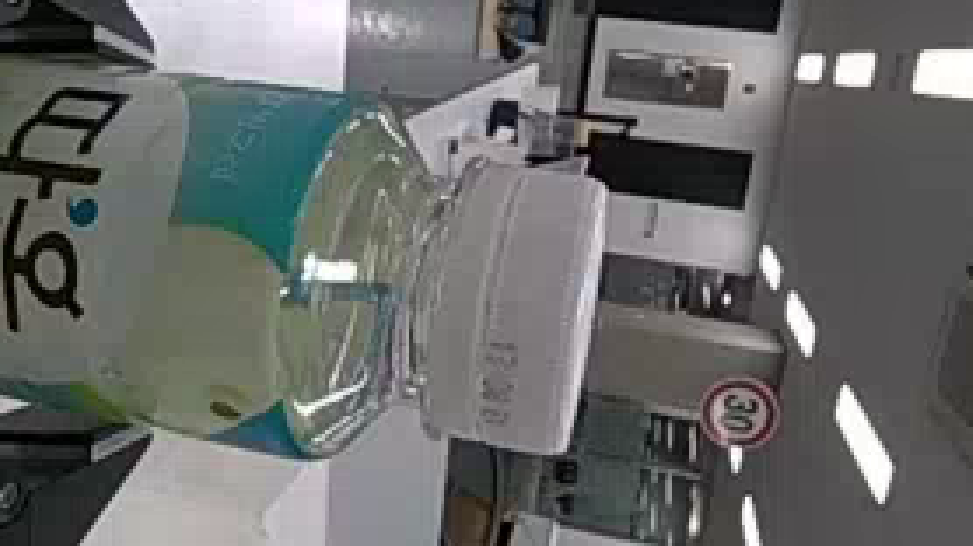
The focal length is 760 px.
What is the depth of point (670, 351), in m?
6.900
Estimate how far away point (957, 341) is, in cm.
390.7
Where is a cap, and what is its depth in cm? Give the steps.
Location: (516, 306)
Opposite edges: (492, 442), (527, 164)
Size in pixels = √((527 - 492)² + (442 - 164)²) = 280 px
True size ≈ 3.9 cm
Distance from the camera = focal length · true size / size in pixels = 760 · 3.9 / 280 = 10.6 cm
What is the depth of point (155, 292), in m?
0.094
